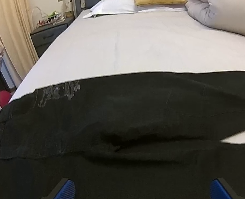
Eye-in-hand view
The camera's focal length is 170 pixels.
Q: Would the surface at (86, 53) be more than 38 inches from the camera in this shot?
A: no
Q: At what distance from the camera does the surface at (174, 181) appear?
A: 6.4 inches
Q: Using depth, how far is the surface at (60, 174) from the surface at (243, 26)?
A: 41.6 inches
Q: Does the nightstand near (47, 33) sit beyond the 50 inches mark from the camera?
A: yes
